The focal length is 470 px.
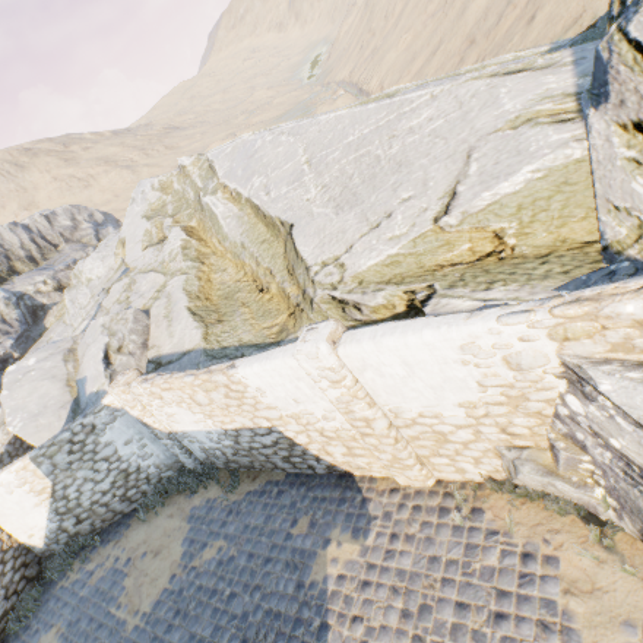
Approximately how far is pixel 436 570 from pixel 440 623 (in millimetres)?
648

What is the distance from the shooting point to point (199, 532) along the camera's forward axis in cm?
1065

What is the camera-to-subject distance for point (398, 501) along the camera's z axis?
831cm

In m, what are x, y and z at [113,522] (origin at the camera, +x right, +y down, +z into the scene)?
(-5.79, 5.46, 13.05)

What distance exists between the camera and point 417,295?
7.87 meters

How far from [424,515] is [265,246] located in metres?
7.65

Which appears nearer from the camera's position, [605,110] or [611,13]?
[605,110]

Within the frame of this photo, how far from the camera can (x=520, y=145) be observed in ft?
25.0

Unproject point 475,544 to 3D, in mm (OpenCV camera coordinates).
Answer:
(2089, 3029, 7086)

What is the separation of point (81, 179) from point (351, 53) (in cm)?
4422

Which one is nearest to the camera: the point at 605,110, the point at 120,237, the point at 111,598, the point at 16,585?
the point at 605,110

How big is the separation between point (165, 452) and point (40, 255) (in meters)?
26.3

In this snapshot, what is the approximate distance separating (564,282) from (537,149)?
7.51ft

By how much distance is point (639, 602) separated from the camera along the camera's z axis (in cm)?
568

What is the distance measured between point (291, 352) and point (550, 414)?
3.60 meters

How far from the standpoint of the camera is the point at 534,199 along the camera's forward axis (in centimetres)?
752

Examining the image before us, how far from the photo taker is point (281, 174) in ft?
40.7

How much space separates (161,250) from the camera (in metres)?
16.6

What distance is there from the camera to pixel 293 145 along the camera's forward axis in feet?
41.1

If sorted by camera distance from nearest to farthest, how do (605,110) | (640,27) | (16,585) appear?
(640,27)
(605,110)
(16,585)

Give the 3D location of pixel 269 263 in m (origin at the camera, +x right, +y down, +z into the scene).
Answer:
(-1.43, -1.60, 12.35)

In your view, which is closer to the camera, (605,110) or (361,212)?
(605,110)

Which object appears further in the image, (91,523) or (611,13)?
(91,523)
